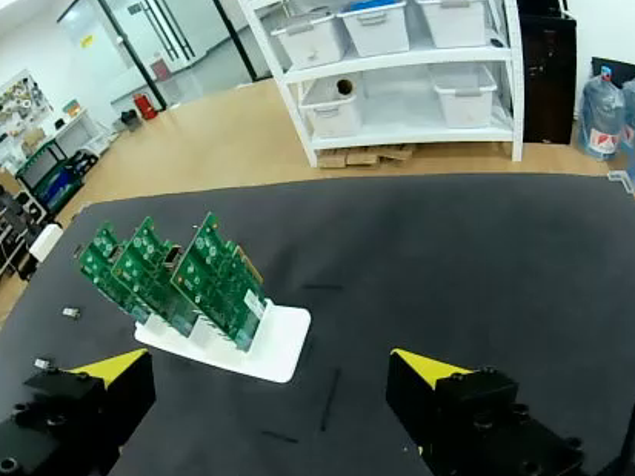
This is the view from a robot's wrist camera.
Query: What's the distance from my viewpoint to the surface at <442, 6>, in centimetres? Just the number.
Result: 97.6
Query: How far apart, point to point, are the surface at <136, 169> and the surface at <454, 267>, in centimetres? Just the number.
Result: 323.3
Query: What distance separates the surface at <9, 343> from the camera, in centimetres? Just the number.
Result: 43.0
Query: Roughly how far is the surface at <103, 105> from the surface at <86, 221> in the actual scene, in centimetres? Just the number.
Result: 471.3
